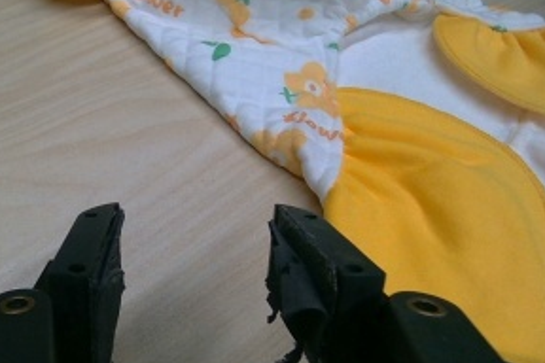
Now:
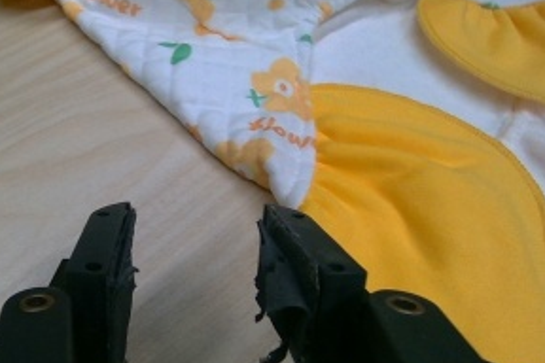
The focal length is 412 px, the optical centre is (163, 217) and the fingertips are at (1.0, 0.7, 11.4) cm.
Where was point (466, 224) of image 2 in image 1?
[479, 213]
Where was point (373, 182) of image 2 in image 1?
[395, 173]
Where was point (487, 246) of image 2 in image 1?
[497, 234]
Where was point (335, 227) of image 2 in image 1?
[361, 210]
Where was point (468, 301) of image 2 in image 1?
[481, 281]
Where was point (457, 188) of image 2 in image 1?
[471, 181]
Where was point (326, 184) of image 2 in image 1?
[352, 173]
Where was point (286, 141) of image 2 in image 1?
[317, 133]
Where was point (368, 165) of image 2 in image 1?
[390, 158]
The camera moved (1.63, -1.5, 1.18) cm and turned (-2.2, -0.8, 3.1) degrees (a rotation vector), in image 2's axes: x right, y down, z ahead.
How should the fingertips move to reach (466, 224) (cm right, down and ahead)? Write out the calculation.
Match in image 1: (479, 213)
Lens distortion: small
Without the rotation = (479, 213) rotated by (2.2, 0.8, -3.1) degrees = (488, 180)
Parallax in y = 180 - 224 = -44 px
Pixels from centre = 180 - 217 = -37 px
Depth = (focal length × move down - pixels from centre × move ahead) / parallax = (412 × (-1.5) - (-37) × 1.18) / (-44) = (-618 - (-43.66)) / (-44) = -574.34 / (-44) = 13.1 cm
Right of the camera = (x - centre x) × depth / focal length = (466 - 163) × 13.1 / 412 = 9.6 cm
Down from the camera = (y - centre y) × depth / focal length = (224 - 217) × 13.1 / 412 = 0.2 cm
From the fingertips = (right, down, depth) - fingertips = (9.6, 0.2, 13.1) - (1.0, 0.7, 11.4) = (8.6, -0.5, 1.7) cm
If I closed now, would that point be between the fingertips? no
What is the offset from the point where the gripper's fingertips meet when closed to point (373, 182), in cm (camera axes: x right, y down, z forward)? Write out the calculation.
Match in image 1: (395, 173)
Lens distortion: small
Without the rotation = (395, 173) rotated by (2.2, 0.8, -3.1) degrees = (401, 144)
Parallax in y = 144 - 182 = -38 px
Pixels from centre = 144 - 217 = -73 px
Depth = (focal length × move down - pixels from centre × move ahead) / parallax = (412 × (-1.5) - (-73) × 1.18) / (-38) = (-618 - (-86.14)) / (-38) = -531.86 / (-38) = 14.0 cm
Right of the camera = (x - centre x) × depth / focal length = (373 - 163) × 14.0 / 412 = 7.1 cm
Down from the camera = (y - centre y) × depth / focal length = (182 - 217) × 14.0 / 412 = -1.2 cm
From the fingertips = (right, down, depth) - fingertips = (7.1, -1.2, 14.0) - (1.0, 0.7, 11.4) = (6.1, -1.9, 2.6) cm
If I closed now, would that point be between the fingertips? no
